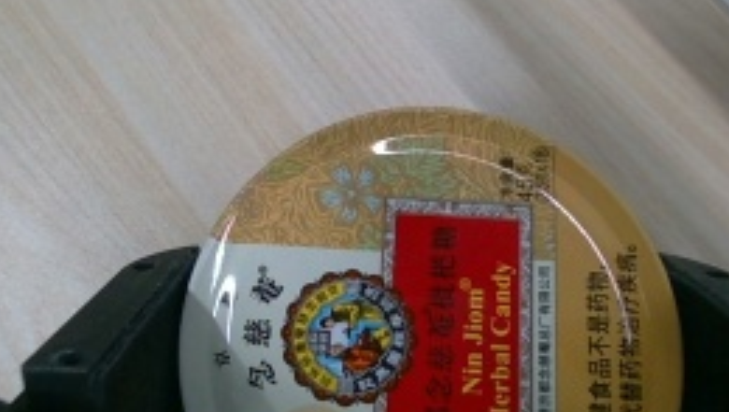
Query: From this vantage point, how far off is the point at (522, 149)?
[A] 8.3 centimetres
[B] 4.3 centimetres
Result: [A]
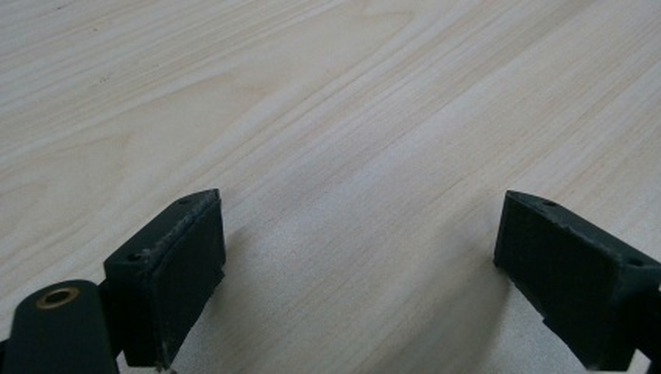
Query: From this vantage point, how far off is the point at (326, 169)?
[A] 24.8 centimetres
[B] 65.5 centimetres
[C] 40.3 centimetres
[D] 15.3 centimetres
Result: [D]
